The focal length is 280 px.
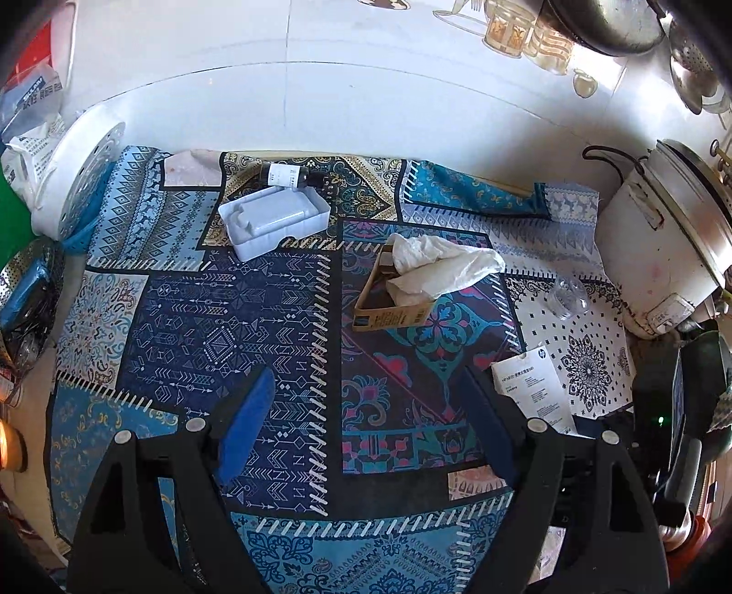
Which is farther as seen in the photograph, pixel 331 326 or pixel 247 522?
pixel 331 326

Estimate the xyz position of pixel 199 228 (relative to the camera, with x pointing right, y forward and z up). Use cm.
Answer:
(-20.2, 28.9, 7.9)

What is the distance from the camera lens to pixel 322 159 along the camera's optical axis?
0.31 m

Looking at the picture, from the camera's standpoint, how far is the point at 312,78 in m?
0.25

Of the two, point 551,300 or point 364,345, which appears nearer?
point 364,345

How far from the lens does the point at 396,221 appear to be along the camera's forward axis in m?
0.34

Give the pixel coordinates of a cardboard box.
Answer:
[389,302]

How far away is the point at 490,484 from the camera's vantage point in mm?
187

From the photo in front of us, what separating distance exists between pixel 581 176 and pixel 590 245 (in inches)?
7.03

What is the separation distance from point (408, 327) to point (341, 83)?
0.28 metres

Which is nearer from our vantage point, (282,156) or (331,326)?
(331,326)

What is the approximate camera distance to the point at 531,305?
303 millimetres

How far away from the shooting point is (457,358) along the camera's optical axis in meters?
0.25

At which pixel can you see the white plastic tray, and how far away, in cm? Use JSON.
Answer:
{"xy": [275, 220], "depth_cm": 27.2}

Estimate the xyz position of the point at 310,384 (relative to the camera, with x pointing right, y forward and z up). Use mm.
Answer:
(-46, 219, -74)

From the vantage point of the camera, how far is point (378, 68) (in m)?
0.24

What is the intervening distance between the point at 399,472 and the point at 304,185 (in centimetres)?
30.6

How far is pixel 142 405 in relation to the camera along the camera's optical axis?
17.5 centimetres

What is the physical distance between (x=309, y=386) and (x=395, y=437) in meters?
0.08
